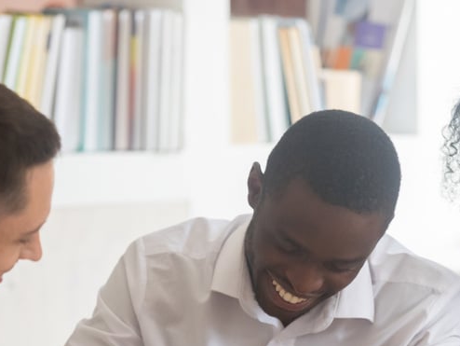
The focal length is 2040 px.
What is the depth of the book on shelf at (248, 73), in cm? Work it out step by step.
Edges: (246, 18), (249, 144)
True size ≈ 24.6 cm
Size in the image = √((249 - 246)² + (144 - 18)²) = 126 px
Distance = focal length × true size / size in the image = 2040 × 24.6 / 126 = 398.3 cm
